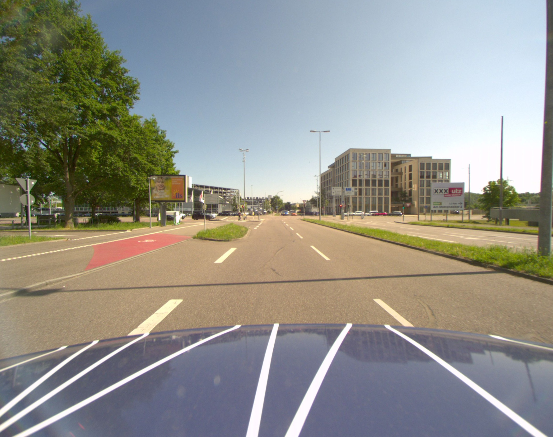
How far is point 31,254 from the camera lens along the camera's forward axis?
8.78m

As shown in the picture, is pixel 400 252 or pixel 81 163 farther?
pixel 81 163

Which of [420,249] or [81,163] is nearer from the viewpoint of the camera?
[420,249]

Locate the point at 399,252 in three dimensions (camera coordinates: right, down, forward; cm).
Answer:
(471, 129, 830)

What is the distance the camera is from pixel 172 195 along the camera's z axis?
2208 centimetres

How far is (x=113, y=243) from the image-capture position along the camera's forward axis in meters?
12.0

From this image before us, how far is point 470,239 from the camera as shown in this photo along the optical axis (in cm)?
1284

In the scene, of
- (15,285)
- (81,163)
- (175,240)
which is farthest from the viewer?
(81,163)

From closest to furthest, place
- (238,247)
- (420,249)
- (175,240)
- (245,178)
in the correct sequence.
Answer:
(420,249)
(238,247)
(175,240)
(245,178)

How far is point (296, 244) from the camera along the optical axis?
11.3m

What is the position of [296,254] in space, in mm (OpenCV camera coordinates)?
(788, 1439, 8658)

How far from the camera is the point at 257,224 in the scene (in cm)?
2804

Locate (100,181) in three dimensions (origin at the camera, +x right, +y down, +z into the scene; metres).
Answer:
(-20.77, -4.37, 25.40)

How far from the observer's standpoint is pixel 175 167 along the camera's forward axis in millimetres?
36789

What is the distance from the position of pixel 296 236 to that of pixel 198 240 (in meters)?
6.60

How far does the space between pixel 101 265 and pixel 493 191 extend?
55295 mm

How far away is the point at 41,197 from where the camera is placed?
3404cm

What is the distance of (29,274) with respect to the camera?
6.20 m

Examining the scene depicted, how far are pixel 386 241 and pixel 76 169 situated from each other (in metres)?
27.4

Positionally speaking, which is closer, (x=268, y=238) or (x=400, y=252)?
(x=400, y=252)

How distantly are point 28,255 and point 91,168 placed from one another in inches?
726

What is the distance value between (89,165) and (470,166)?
208ft

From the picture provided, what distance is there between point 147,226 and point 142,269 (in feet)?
61.1
